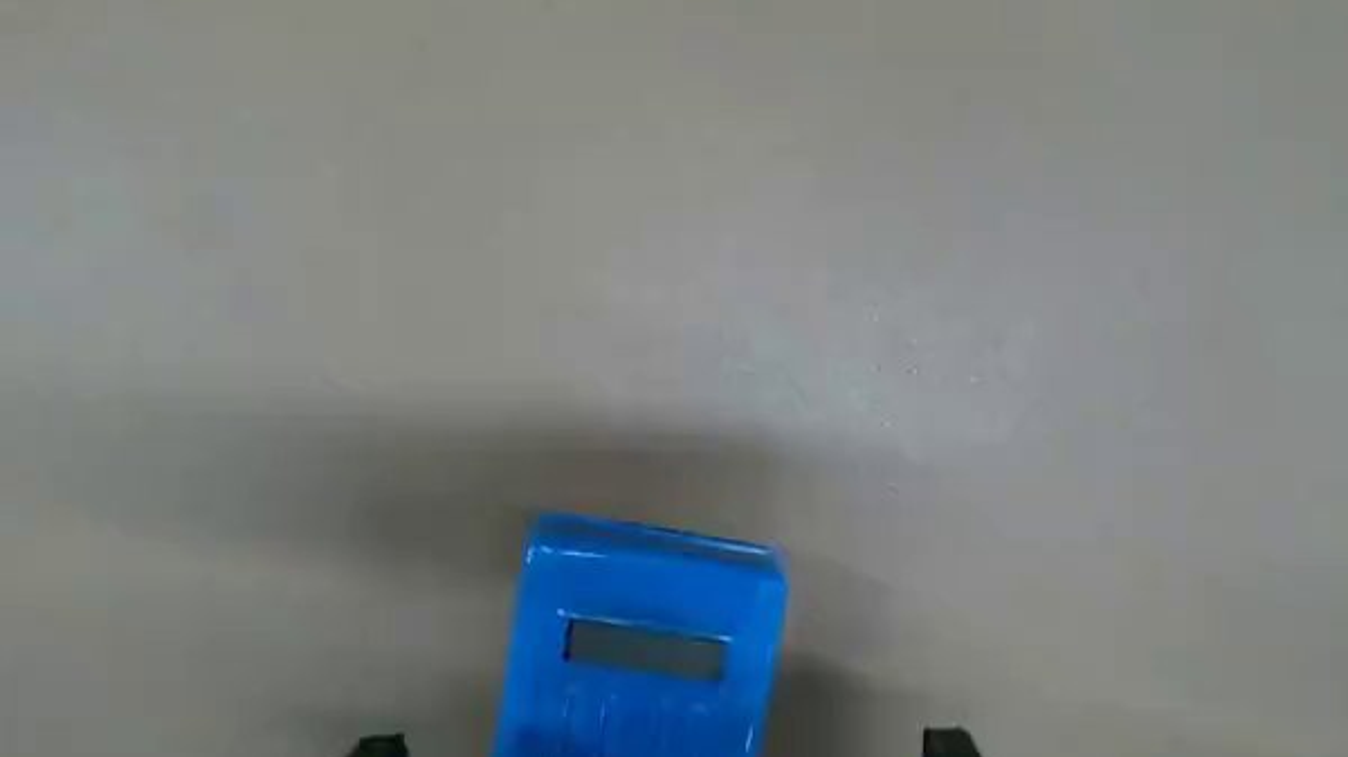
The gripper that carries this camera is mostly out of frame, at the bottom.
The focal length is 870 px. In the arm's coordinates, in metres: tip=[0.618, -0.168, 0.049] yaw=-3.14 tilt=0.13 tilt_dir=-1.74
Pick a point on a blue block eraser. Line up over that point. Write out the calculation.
Blue block eraser: at (630, 735)
Going straight down, the gripper lands at: (676, 717)
Gap right in the picture ≈ -0.009 m
Gap up in the picture ≈ -0.003 m
Picture right, in the arm's axes = (cos(yaw), sin(yaw)) = (cos(-3.14), sin(-3.14)) = (-1.000, -0.002)
Picture up, in the arm's axes = (-sin(yaw), cos(yaw)) = (0.002, -1.000)
Move = gap right × picture right + gap up × picture up = -0.009 × (-1.000, -0.002) + (-0.003) × (0.002, -1.000) = (0.009, 0.003) m
Goal = tip + move = (0.618, -0.168) + (0.009, 0.003) = (0.627, -0.165) m
Distance to move = √(0.009² + 0.003²) = 0.009 m
Lined up already (within 0.02 m)? 0.009 < 0.02, so yes
